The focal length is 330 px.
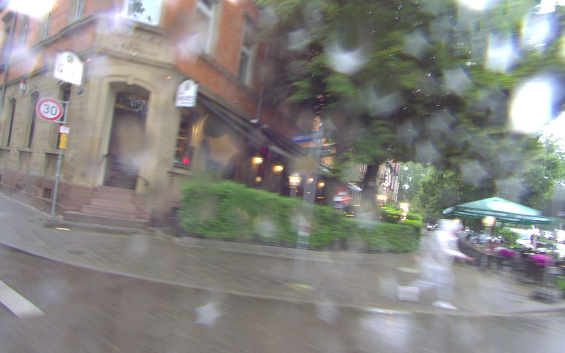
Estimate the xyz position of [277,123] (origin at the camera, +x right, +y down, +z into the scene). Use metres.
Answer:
(-0.25, -2.52, 16.70)

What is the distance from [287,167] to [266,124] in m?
3.87

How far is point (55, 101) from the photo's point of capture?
906 cm

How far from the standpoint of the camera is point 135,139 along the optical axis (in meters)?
10.0

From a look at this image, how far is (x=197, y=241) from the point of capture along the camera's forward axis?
8.35 m

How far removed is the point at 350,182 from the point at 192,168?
17.0 ft

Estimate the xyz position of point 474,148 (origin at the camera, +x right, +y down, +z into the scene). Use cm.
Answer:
(597, -83, 1044)

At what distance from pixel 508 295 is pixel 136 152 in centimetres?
1129

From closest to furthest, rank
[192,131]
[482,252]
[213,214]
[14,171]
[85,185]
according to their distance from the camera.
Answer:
[213,214] < [85,185] < [192,131] < [14,171] < [482,252]

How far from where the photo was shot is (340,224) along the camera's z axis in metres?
9.68

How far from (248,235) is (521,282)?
981 centimetres

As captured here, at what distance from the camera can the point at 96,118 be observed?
913cm

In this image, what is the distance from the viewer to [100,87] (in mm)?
9133

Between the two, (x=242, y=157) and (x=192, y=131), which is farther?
(x=242, y=157)

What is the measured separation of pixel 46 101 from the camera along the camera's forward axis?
894 centimetres

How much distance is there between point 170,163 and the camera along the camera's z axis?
9.92 metres

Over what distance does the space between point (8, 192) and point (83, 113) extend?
249 inches

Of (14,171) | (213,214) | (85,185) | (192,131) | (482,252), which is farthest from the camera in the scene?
(482,252)

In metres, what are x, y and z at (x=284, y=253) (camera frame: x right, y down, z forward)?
(0.04, 2.00, 8.81)

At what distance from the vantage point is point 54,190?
9.01 metres

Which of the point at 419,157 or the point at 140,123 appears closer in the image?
the point at 140,123

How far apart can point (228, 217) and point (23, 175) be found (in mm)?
8471

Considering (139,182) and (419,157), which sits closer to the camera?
(139,182)
